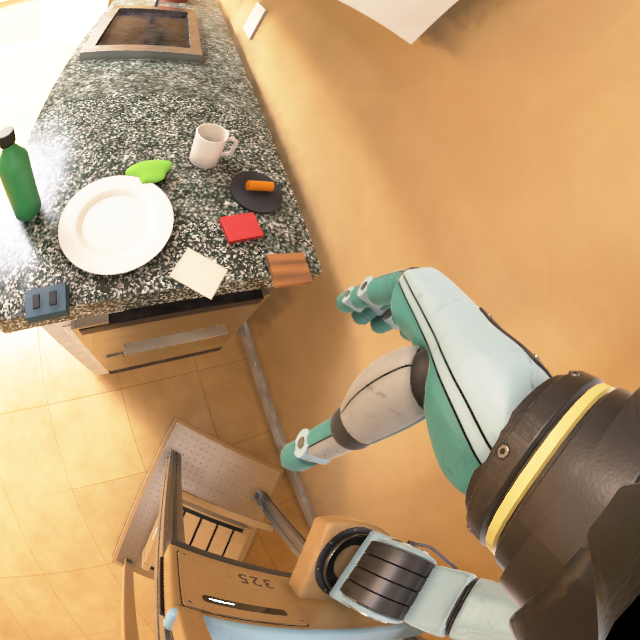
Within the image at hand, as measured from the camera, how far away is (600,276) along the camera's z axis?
31.2 centimetres

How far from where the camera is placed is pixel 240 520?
82.6cm

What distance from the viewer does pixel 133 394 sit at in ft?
3.720

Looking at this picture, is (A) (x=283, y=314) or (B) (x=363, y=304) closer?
(B) (x=363, y=304)

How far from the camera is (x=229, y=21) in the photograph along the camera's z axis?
1213mm

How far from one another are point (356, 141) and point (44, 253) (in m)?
0.789

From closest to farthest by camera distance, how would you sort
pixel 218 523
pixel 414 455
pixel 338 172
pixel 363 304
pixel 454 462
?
pixel 454 462
pixel 363 304
pixel 414 455
pixel 338 172
pixel 218 523

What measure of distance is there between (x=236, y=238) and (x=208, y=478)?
3.273 feet

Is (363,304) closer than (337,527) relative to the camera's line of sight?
Yes

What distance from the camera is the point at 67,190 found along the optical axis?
43.1 centimetres

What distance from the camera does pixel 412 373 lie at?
0.310 ft

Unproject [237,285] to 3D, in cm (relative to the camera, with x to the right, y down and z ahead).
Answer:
(-18.4, -7.7, 62.8)

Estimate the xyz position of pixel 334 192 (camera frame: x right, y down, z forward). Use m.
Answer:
(0.042, -0.369, 0.788)

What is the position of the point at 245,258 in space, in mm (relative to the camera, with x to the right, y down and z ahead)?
(-167, -138, 627)

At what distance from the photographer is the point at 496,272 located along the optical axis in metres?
0.473

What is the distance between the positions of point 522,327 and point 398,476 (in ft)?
1.885

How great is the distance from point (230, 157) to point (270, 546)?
1712mm

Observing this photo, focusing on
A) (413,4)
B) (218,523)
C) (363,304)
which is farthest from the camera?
(218,523)

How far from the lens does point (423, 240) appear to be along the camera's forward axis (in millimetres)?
593

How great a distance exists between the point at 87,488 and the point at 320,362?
4.004 ft

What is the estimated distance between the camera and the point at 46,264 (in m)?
0.380

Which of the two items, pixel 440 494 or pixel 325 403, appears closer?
pixel 440 494

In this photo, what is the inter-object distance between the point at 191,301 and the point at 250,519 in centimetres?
77.7
